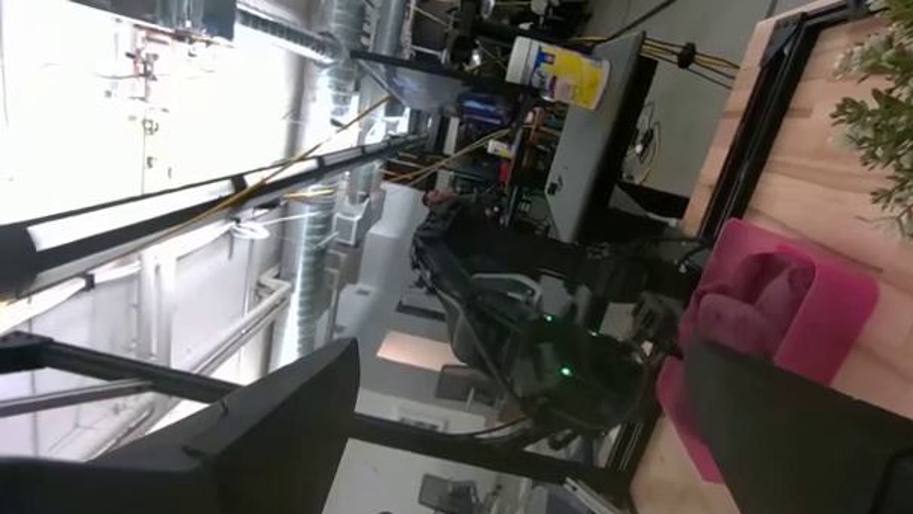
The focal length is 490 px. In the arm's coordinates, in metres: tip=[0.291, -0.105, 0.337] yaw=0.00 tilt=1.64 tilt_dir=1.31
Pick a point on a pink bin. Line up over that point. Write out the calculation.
Pink bin: at (838, 304)
Going straight down, the gripper lands: right of the image
Offset right in the image: about 0.050 m (as if seen from straight overhead; perspective puts the point's pixel left of the landing spot)
Offset up in the image: about 0.320 m
Image right, in the arm's axes = (cos(yaw), sin(yaw)) = (cos(0.00), sin(0.00)) = (1.000, 0.000)
Image up, in the arm's axes = (-sin(yaw), cos(yaw)) = (0.000, 1.000)
Move = offset right * image right + offset up * image up = 0.050 * (1.000, 0.000) + 0.320 * (0.000, 1.000) = (0.050, 0.320) m
Target = tip + move = (0.291, -0.105) + (0.050, 0.320) = (0.341, 0.215) m
Distance to move = sqrt(0.050^2 + 0.320^2) = 0.324 m
Already lined up (within 0.02 m)? 0.324 >= 0.02, so no
